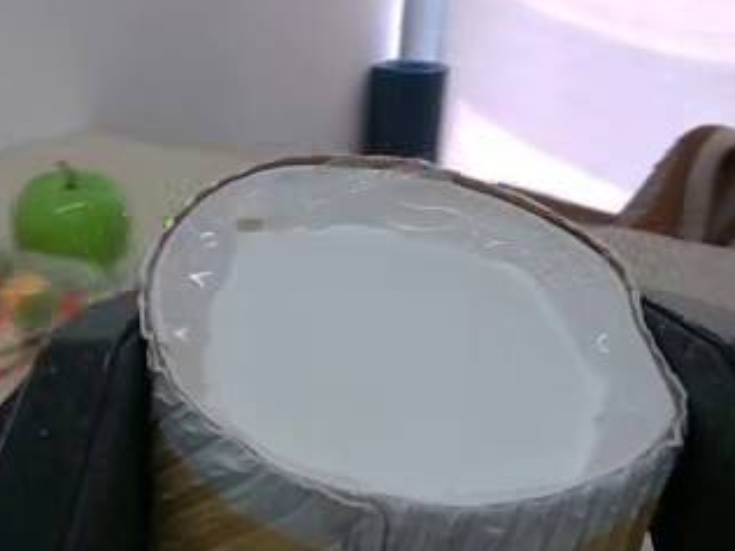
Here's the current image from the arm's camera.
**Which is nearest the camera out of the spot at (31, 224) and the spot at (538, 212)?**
the spot at (538, 212)

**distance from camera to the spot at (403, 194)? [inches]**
4.3in

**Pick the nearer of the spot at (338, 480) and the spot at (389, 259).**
the spot at (338, 480)

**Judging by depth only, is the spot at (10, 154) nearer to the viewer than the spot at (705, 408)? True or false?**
false

